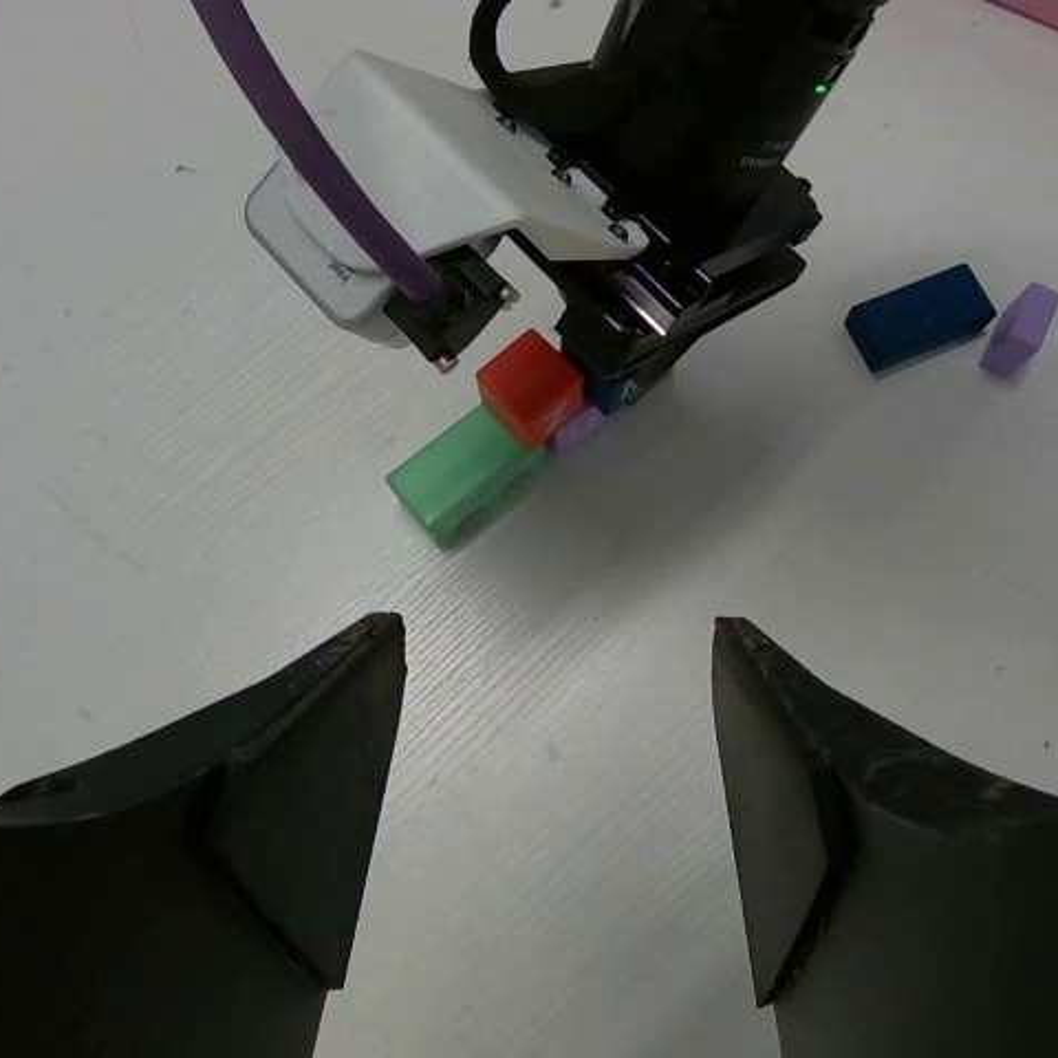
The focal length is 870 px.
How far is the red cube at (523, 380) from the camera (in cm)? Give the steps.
Real size ≈ 3.8 cm
Edge pixels: (498, 355), (566, 424)
Size in the image = sqrt((566 - 498)^2 + (424 - 355)^2) = 97 px
Depth = focal length * real size / size in the image = 870 * 3.8 / 97 = 34.1 cm
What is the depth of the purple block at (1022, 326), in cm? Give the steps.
Real size ≈ 4.3 cm
Edge pixels: (996, 377), (1043, 285)
Size in the image = sqrt((1043 - 996)^2 + (377 - 285)^2) = 103 px
Depth = focal length * real size / size in the image = 870 * 4.3 / 103 = 36.3 cm
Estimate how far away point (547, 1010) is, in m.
0.325
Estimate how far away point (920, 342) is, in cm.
38.2
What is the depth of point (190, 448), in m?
0.380
